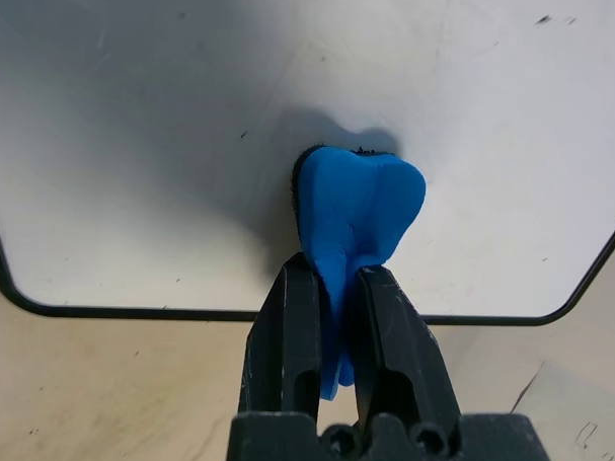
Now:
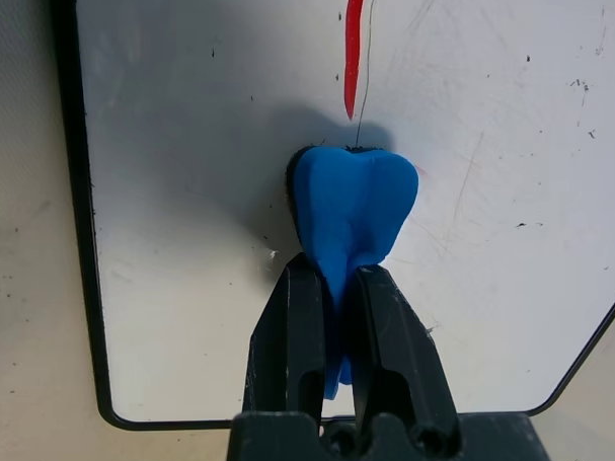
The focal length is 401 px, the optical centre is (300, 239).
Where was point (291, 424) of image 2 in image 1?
on the gripper
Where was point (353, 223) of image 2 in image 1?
moved
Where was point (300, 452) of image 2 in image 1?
on the gripper
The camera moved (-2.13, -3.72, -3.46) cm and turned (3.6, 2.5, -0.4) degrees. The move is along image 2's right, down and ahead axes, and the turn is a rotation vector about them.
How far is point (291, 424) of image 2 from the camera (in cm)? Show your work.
In image 1: it moves with the camera, so can't triangulate
Depth ≈ 6.0 cm
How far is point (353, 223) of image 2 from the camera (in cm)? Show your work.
In image 1: it moved, so can't triangulate
Depth ≈ 11.0 cm
